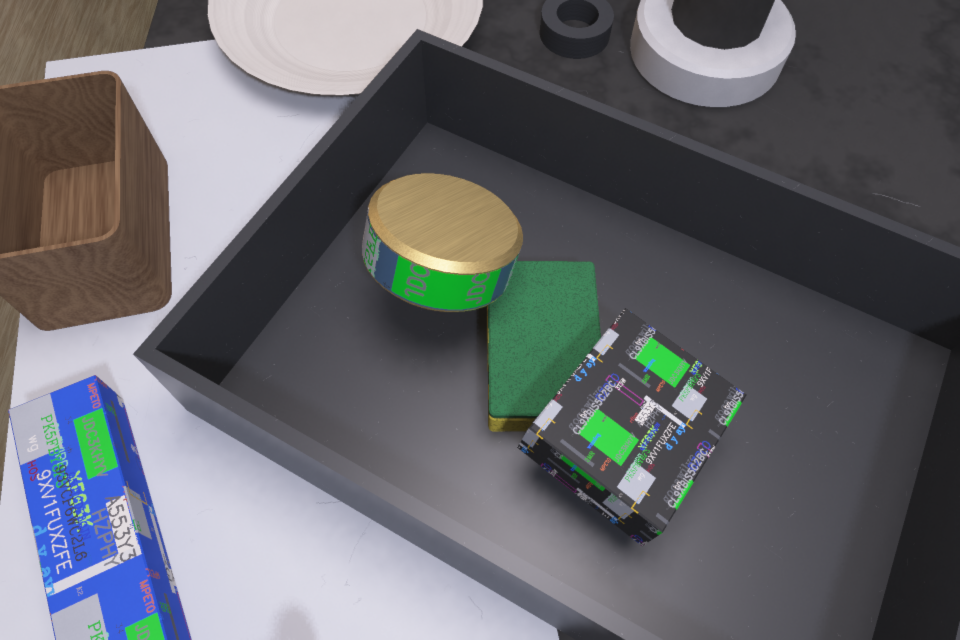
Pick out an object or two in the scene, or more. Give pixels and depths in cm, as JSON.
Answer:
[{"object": "can", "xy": [440, 242], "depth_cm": 36.7}]

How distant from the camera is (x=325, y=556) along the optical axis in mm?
374

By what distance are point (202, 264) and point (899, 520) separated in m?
0.430

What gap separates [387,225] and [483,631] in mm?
209

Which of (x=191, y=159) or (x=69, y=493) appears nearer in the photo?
(x=69, y=493)

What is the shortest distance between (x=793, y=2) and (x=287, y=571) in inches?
22.15

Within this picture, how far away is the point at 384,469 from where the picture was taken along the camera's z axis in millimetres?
393

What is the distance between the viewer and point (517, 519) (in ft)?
1.250

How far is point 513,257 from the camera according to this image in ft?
1.242

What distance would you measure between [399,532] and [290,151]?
27.8 cm

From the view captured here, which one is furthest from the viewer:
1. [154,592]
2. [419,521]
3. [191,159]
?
[191,159]

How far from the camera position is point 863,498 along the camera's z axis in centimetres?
38.8

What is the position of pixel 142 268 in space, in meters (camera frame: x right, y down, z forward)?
(-0.192, -0.029, 0.409)

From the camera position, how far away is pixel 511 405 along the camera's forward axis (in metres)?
0.381

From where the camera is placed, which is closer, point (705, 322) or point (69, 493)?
point (69, 493)

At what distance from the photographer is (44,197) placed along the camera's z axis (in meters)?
0.477

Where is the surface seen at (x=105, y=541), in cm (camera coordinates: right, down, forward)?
(-17.7, 10.5, 34.1)

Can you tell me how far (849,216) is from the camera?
1.279 feet
